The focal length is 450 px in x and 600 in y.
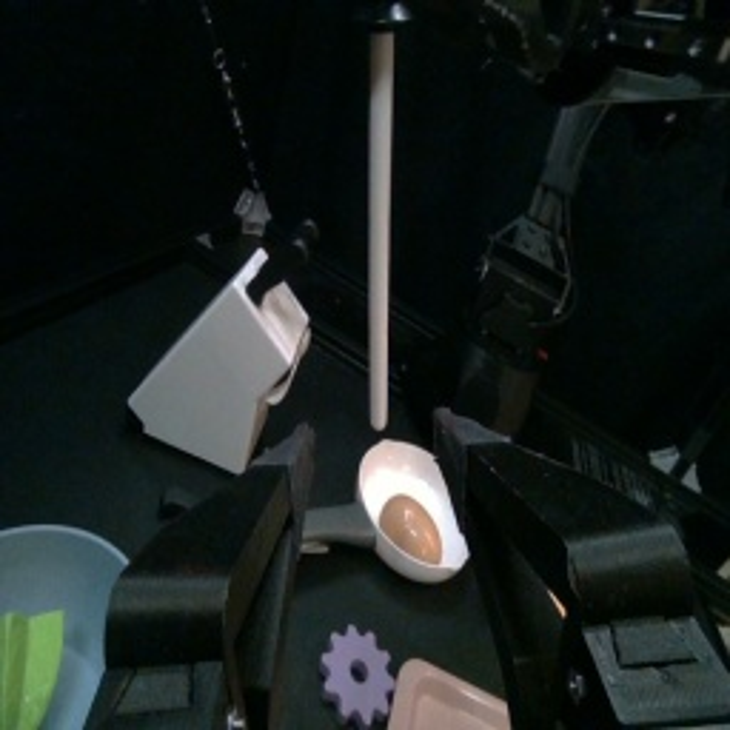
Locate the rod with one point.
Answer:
(383, 201)

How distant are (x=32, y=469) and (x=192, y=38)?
0.420 meters

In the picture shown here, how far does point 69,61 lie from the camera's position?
0.423 metres

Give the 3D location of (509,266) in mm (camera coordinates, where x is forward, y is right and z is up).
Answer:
(567, 181, 97)

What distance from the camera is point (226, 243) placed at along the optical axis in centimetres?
72.6

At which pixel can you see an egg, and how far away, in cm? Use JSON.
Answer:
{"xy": [406, 514], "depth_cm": 41.1}

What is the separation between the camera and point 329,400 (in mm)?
548

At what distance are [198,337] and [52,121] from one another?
0.231m

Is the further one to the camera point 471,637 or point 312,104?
point 312,104

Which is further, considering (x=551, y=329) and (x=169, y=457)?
(x=551, y=329)

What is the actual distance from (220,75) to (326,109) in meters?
0.201

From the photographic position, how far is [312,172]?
799 millimetres

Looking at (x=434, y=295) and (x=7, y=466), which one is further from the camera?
(x=434, y=295)

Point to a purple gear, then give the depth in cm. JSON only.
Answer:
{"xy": [357, 674], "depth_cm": 33.0}

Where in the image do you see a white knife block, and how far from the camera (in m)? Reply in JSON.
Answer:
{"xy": [220, 357], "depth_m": 0.382}

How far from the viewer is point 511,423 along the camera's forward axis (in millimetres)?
575

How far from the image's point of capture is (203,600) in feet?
0.230

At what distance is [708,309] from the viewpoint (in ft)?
2.281

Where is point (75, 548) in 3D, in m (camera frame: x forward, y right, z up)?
(0.260, -0.171, -0.080)

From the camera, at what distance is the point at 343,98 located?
74.8cm

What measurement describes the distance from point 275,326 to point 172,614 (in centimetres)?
32.2
